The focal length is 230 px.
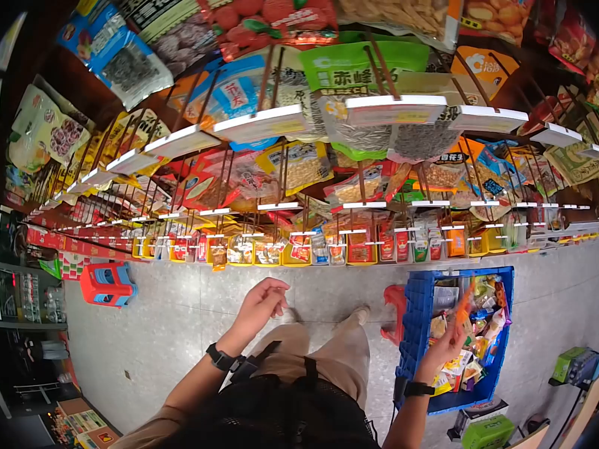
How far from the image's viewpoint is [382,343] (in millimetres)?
1344

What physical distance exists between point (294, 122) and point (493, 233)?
153.2 centimetres

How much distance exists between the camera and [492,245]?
1065 millimetres

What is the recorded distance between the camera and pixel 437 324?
0.713 metres

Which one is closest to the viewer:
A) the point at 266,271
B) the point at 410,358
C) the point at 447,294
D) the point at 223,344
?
the point at 223,344

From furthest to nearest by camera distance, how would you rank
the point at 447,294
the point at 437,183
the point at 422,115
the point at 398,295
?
1. the point at 398,295
2. the point at 447,294
3. the point at 437,183
4. the point at 422,115

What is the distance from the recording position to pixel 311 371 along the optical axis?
447 mm

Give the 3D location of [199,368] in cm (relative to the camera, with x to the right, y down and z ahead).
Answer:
(-19.2, 27.3, 34.8)

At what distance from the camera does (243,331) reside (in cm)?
37.6

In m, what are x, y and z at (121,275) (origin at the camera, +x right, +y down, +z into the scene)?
(-1.850, 0.515, 1.826)

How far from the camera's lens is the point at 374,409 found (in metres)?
1.237

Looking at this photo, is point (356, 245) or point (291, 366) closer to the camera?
point (291, 366)

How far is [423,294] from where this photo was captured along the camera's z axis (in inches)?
27.80

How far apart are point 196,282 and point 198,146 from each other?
180.7 cm

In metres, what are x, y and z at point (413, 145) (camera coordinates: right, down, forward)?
(0.188, -0.132, 0.332)

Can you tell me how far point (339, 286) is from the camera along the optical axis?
4.785 ft

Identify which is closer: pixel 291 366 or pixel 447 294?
pixel 291 366

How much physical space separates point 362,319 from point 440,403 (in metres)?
0.781

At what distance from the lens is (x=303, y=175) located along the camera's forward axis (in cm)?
65.4

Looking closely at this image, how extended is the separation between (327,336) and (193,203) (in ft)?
4.141

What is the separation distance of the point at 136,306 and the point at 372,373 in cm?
237.3

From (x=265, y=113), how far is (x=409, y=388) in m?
0.633
